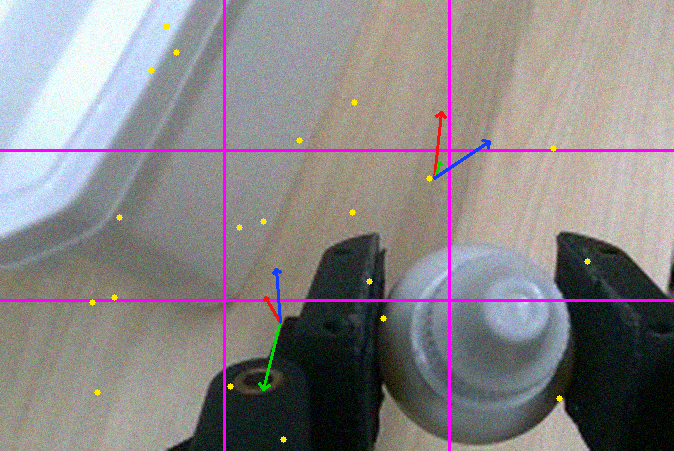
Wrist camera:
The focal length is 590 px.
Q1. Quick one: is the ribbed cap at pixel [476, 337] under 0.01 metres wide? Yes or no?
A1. No.

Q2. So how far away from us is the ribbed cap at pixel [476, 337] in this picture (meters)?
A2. 0.080 metres.

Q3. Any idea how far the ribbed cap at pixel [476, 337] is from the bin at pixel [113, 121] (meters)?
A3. 0.076 metres.

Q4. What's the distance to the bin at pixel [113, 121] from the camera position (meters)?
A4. 0.106 metres.

